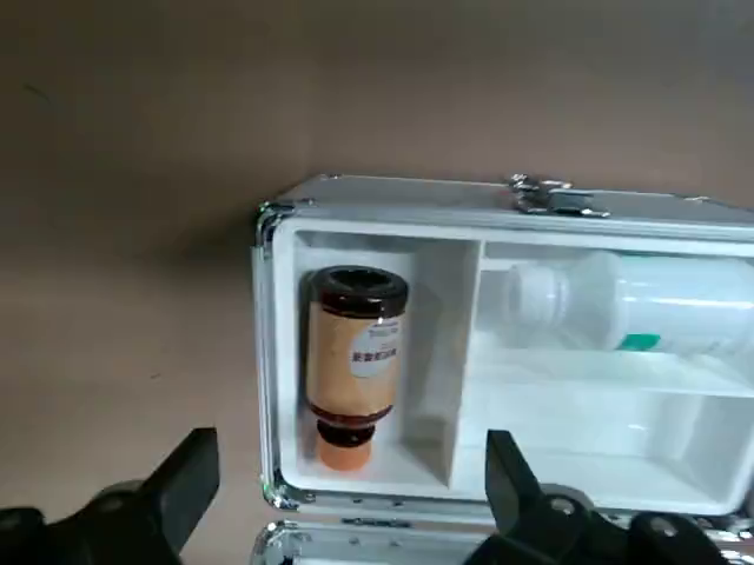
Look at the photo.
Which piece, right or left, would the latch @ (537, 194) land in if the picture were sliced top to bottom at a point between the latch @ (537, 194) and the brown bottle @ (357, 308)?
right
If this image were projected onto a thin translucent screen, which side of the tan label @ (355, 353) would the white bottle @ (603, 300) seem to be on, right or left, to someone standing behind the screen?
left
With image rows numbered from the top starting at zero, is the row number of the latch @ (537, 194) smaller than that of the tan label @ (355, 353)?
yes
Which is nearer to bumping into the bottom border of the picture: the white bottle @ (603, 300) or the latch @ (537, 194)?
the white bottle
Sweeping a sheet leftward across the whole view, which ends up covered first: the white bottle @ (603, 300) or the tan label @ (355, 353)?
the white bottle
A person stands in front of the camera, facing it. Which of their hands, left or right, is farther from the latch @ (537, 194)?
right
